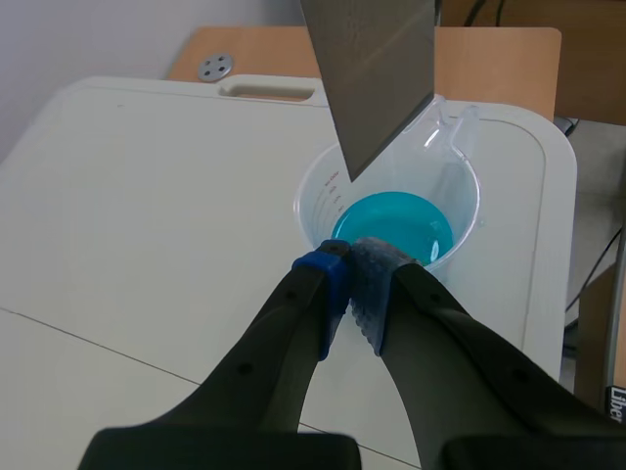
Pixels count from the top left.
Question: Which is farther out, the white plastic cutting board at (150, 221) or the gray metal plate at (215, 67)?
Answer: the gray metal plate

